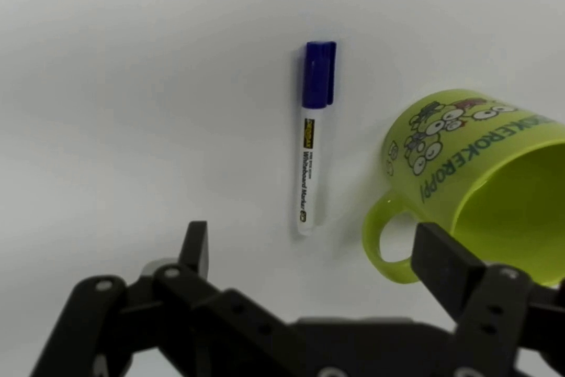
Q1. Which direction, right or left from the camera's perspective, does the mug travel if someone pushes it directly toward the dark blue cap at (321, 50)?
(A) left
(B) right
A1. A

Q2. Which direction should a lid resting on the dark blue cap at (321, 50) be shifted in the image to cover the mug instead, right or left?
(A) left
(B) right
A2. B

